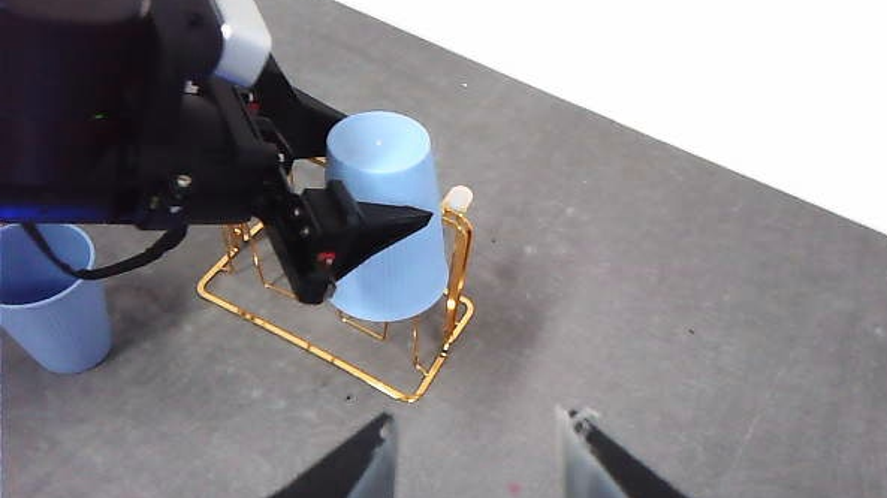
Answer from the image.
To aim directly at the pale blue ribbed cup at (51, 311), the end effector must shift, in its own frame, down.
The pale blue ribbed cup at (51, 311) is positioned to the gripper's left.
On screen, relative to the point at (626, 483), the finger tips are higher.
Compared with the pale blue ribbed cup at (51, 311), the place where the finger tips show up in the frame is lower.
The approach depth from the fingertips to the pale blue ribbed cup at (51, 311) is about 12.3in.
